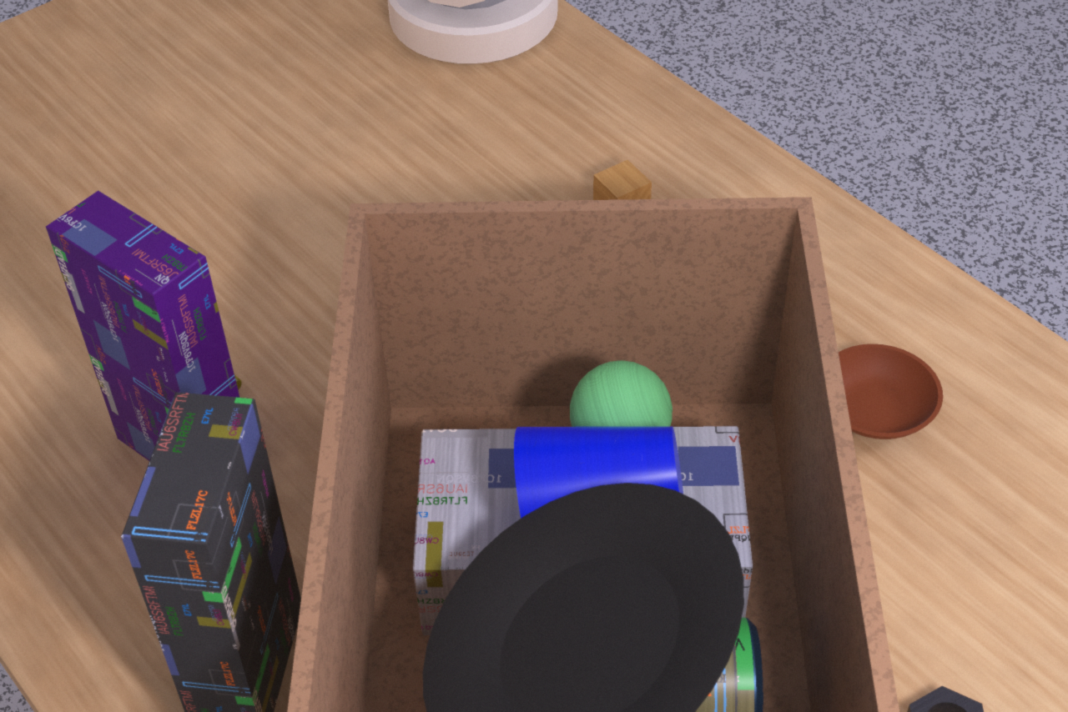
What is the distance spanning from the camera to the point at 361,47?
1.277 m

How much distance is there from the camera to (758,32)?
7.649 feet

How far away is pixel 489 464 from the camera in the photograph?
891mm

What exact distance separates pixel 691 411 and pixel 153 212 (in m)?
0.426

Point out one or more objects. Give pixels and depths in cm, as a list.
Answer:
- ball (621, 398): 85.0 cm
- box (215, 556): 73.7 cm

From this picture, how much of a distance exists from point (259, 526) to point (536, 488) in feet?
0.468

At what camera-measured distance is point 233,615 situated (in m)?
0.774

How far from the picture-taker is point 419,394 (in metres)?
1.003

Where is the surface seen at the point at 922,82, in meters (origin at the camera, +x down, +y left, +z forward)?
(-0.388, -0.550, 2.243)

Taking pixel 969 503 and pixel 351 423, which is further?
pixel 969 503

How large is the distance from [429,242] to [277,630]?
23.3 cm

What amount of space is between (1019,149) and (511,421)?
4.454 feet

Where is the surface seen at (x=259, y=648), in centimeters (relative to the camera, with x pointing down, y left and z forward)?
(15.3, 14.3, 82.6)

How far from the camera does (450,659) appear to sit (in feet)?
2.515

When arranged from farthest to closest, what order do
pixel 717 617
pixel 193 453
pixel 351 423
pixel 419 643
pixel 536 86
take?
pixel 536 86 > pixel 419 643 > pixel 351 423 > pixel 193 453 > pixel 717 617

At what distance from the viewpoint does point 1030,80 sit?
7.348ft

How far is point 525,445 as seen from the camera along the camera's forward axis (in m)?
0.814

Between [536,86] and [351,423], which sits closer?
[351,423]
